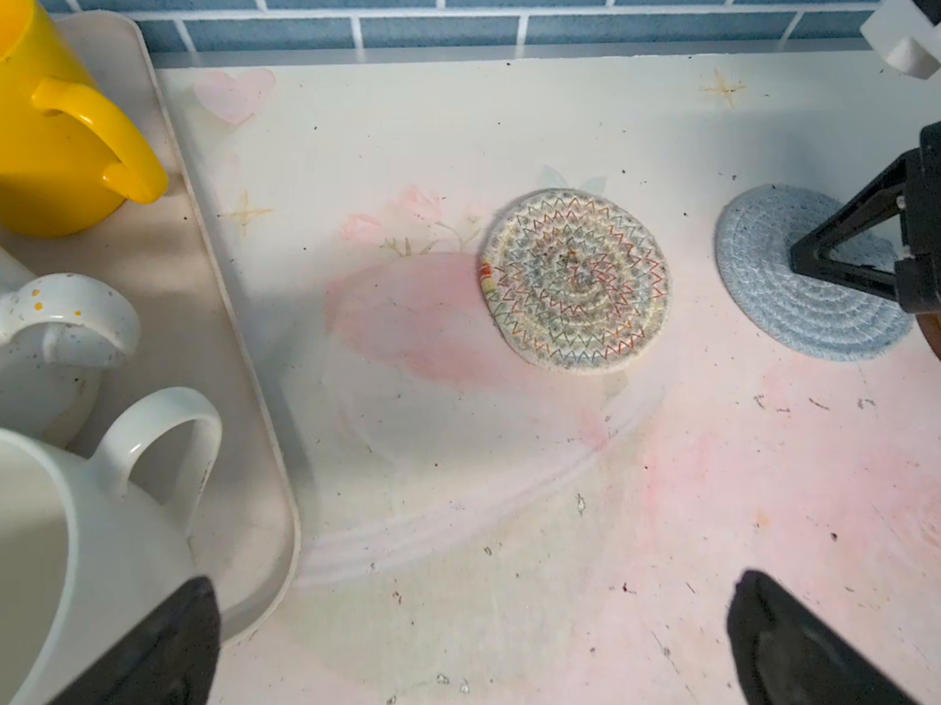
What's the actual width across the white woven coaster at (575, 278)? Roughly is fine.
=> Roughly 106mm.
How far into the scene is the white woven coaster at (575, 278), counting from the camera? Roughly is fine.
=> The white woven coaster at (575, 278) sits about 287mm away.
